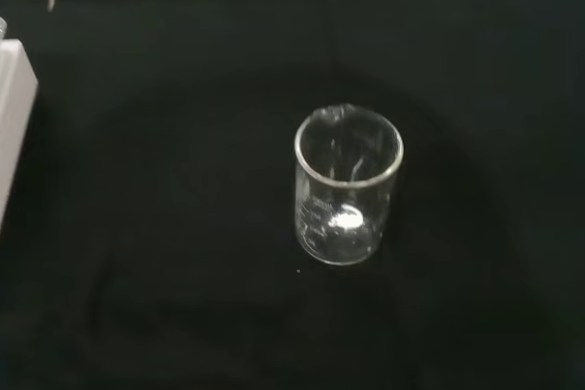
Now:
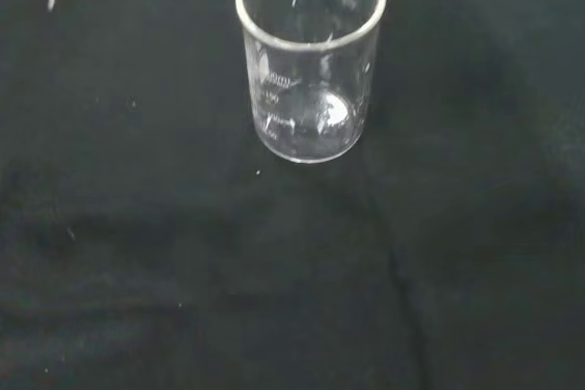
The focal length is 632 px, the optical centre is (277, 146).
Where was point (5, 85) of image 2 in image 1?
[99, 193]
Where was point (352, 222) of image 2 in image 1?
[373, 315]
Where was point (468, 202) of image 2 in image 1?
[462, 302]
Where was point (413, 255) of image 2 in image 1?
[421, 343]
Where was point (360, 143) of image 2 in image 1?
[379, 251]
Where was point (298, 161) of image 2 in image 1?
[330, 263]
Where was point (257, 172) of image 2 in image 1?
[298, 271]
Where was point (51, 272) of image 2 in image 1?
[141, 346]
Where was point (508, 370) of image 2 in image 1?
out of view
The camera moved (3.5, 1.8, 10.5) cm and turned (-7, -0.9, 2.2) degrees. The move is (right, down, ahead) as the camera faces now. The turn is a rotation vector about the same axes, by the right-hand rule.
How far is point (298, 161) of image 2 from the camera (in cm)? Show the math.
Match in image 1: (330, 263)
Lens distortion: small
Without the rotation = (330, 263) rotated by (7, 0.9, -2.2) degrees = (342, 182)
Parallax in x = 342 - 298 = 44 px
Pixels from centre = 342 - 277 = 65 px
Depth = (focal length * move right - pixels from centre * move ahead) / parallax = (632 * 3.5 - 65 * 10.5) / 44 = (2212 - 682.5) / 44 = 1529.5 / 44 = 34.8 cm
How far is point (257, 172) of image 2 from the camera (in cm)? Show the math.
Match in image 1: (298, 271)
Lens distortion: small
Without the rotation = (298, 271) rotated by (7, 0.9, -2.2) degrees = (311, 191)
Parallax in x = 311 - 257 = 54 px
Pixels from centre = 311 - 277 = 34 px
Depth = (focal length * move right - pixels from centre * move ahead) / parallax = (632 * 3.5 - 34 * 10.5) / 54 = (2212 - 357) / 54 = 1855 / 54 = 34.4 cm
